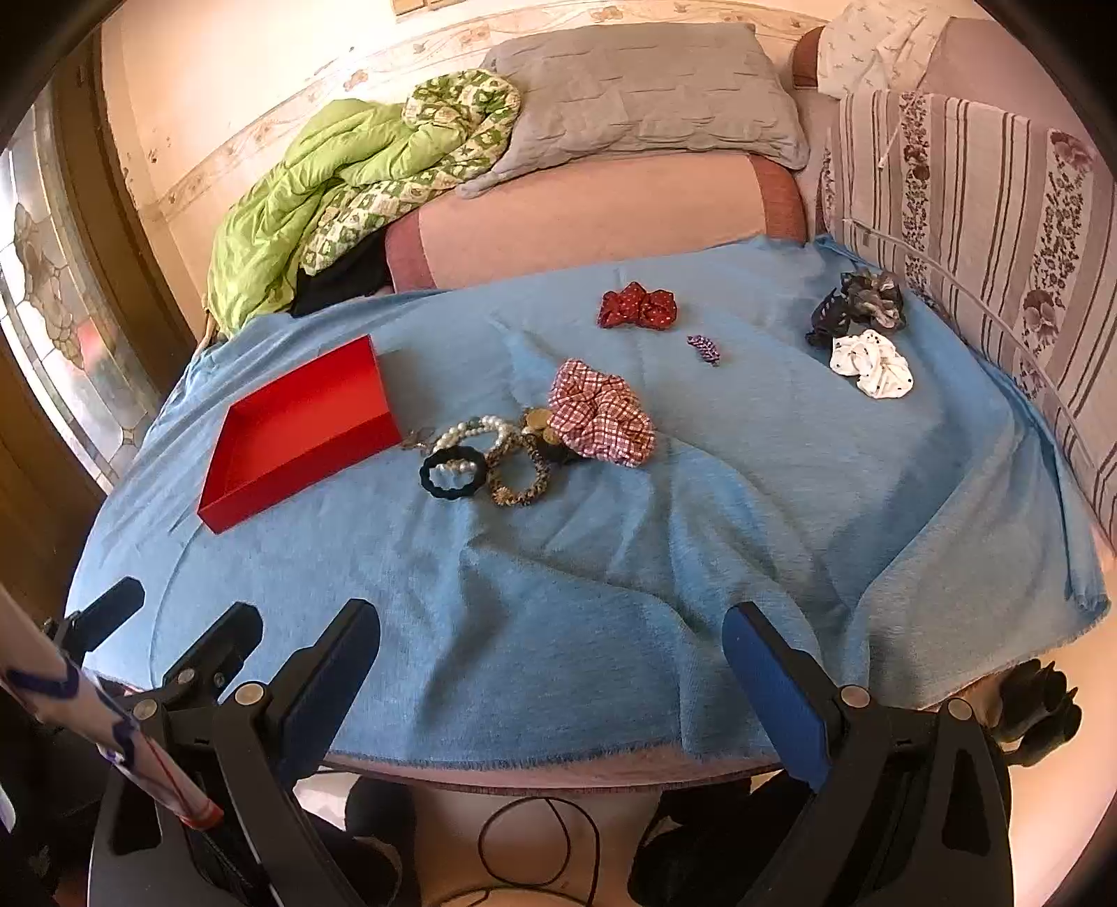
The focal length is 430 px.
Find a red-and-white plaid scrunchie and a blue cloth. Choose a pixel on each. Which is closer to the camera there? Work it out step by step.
Red-and-white plaid scrunchie: pixel (599, 420), depth ≈ 29.8 cm
Blue cloth: pixel (909, 555), depth ≈ 17.8 cm
Comparison: 17.8 < 29.8
Answer: blue cloth
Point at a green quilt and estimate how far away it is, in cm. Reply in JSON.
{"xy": [362, 165], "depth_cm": 61.4}
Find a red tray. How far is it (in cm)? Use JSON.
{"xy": [323, 417], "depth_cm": 45.9}
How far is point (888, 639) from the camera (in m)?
0.164
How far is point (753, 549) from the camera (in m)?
0.234
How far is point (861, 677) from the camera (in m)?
0.155
